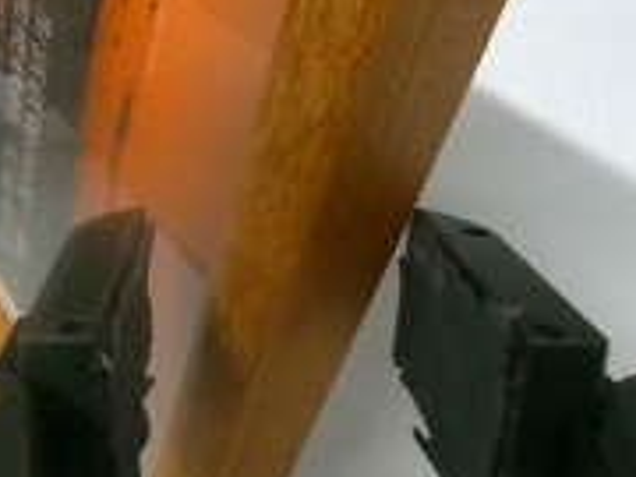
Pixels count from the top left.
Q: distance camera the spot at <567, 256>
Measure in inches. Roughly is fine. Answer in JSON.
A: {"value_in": 8}
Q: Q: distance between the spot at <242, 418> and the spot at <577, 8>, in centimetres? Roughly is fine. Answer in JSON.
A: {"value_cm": 22}
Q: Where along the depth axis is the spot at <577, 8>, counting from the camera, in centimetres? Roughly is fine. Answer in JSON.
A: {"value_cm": 26}
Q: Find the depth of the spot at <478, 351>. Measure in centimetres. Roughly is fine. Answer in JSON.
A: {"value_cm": 8}
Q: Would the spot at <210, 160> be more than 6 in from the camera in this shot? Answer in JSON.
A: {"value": false}
